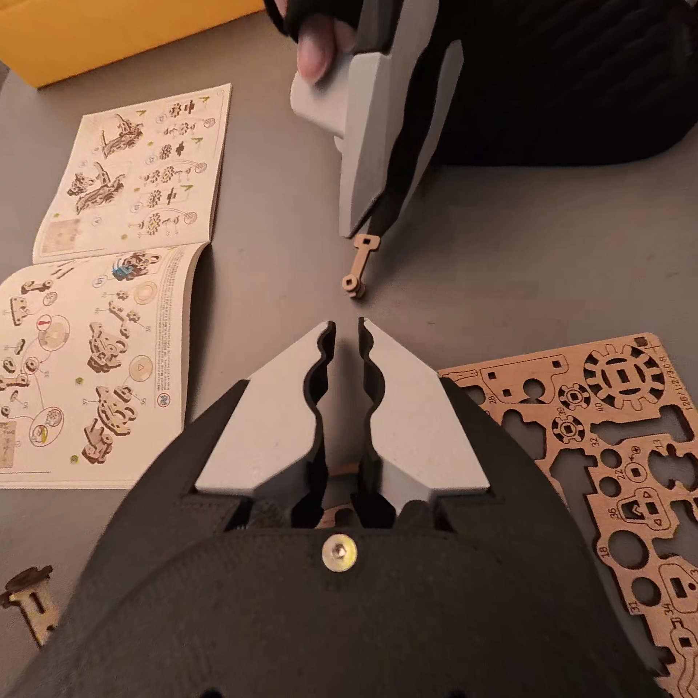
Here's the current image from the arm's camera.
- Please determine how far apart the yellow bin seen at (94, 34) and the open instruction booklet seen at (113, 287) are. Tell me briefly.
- 26.5 centimeters
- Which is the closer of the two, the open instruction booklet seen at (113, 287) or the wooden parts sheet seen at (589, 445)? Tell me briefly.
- The nearer one is the wooden parts sheet.
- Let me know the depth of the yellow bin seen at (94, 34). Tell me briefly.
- It's about 25.8 centimeters away.
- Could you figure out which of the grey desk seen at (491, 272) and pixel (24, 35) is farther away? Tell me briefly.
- The more distant is pixel (24, 35).
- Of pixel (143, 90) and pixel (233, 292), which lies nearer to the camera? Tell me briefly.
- Pixel (233, 292).
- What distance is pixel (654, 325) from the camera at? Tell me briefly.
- The camera is 13.9 centimeters from pixel (654, 325).
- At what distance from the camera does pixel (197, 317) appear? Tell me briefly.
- 18.2 centimeters.
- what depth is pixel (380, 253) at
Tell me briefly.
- Maybe 17.4 centimeters.
